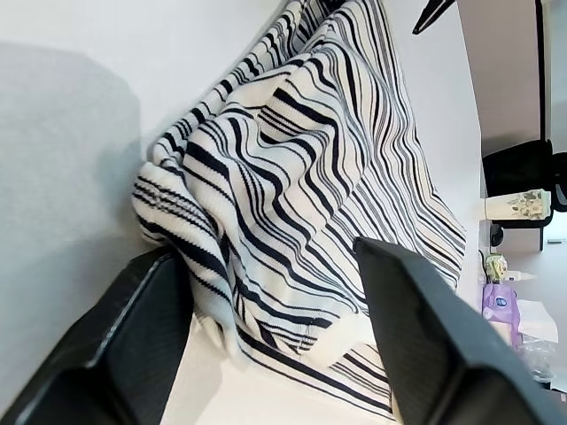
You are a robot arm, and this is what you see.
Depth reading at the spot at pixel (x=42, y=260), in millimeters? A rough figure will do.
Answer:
72
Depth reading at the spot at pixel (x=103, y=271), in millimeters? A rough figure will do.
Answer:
81
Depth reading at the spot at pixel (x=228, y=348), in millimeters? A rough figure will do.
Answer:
94
